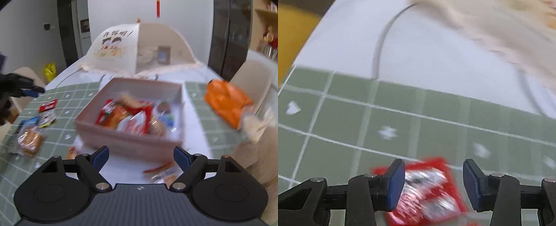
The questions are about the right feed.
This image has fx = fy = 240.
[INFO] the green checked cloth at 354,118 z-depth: 236 millimetres.
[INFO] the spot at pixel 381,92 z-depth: 261 millimetres.
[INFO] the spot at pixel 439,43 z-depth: 367 millimetres.
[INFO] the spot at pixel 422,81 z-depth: 302 millimetres.
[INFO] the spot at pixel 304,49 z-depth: 279 millimetres.
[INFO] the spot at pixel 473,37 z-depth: 405 millimetres.
